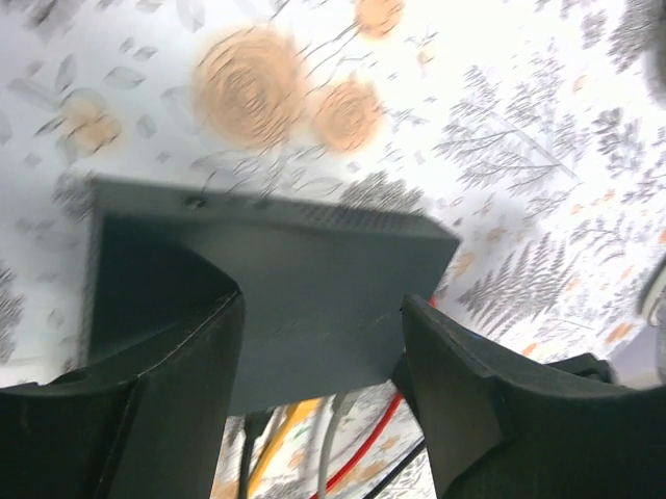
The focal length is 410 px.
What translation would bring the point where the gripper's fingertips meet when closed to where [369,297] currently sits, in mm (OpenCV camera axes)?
(22, 2, 38)

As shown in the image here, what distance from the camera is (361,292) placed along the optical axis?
0.599 feet

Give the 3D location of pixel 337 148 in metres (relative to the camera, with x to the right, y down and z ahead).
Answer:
(0.005, -0.043, 0.167)

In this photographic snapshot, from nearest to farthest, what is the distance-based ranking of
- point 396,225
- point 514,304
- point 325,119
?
point 325,119, point 396,225, point 514,304

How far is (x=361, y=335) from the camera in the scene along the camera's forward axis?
0.20 metres

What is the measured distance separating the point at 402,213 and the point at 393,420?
0.680ft

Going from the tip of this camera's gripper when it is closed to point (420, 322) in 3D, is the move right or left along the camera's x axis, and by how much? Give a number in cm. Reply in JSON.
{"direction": "right", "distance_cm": 2.9}

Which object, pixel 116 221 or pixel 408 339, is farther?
pixel 408 339

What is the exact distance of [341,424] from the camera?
0.29m

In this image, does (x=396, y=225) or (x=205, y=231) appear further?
(x=396, y=225)

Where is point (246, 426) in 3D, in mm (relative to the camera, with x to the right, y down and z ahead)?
(-42, 93, 217)

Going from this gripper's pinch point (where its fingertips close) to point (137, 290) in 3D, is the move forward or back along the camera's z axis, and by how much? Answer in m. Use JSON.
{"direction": "back", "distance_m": 0.025}

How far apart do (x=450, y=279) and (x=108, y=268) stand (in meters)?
0.20

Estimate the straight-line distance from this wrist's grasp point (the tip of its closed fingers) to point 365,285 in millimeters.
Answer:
38

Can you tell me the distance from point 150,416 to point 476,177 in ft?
0.66

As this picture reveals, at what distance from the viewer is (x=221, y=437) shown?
0.12m

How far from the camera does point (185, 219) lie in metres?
0.12

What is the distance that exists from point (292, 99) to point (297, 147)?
1.8 cm

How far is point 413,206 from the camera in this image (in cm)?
20.9

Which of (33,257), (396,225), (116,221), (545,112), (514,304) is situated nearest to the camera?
(116,221)

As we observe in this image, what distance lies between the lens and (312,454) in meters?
0.30

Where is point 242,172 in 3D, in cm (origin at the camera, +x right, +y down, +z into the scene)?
(-3.0, -3.0, 15.2)

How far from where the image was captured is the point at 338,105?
0.516ft

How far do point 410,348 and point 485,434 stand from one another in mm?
62

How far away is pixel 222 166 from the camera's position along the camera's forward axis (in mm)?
147

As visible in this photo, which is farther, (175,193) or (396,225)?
(396,225)

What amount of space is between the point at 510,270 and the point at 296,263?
0.21 meters
